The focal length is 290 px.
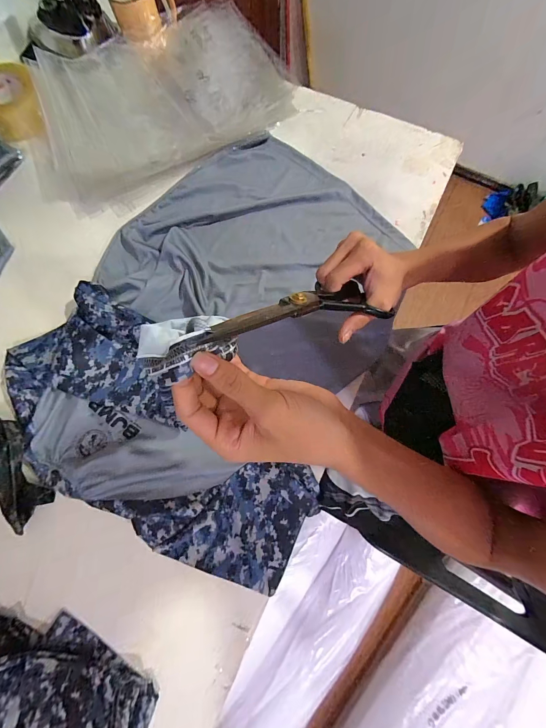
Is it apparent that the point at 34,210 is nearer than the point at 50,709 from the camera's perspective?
No

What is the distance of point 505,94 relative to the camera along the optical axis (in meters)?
1.074

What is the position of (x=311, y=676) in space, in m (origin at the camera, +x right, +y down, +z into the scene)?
(0.126, 1.018, 0.943)

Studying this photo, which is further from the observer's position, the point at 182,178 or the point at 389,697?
the point at 389,697

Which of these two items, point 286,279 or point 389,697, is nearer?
point 286,279

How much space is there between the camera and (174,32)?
536mm

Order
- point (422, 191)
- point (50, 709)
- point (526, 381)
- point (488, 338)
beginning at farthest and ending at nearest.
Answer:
point (422, 191)
point (50, 709)
point (488, 338)
point (526, 381)

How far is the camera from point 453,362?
340 millimetres

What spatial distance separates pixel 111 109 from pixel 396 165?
1.705 feet

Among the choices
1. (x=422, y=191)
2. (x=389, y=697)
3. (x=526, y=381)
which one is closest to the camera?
(x=526, y=381)

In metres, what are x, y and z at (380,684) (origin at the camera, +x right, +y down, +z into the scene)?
(0.378, 1.119, 1.009)

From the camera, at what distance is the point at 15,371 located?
1.416 feet

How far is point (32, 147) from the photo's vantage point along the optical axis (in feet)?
1.868

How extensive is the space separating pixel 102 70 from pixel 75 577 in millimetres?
819

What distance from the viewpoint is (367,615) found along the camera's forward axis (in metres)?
1.021

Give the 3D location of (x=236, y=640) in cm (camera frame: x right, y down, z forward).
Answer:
(-4.5, 34.5, 36.1)

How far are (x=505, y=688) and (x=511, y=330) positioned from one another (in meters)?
1.296

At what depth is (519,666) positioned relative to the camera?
89.7cm

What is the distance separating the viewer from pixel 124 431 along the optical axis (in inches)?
16.71

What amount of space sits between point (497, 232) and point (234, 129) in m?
0.462

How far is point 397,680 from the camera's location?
966 mm

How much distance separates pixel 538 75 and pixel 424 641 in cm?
201.7

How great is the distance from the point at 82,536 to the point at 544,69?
1.871 meters
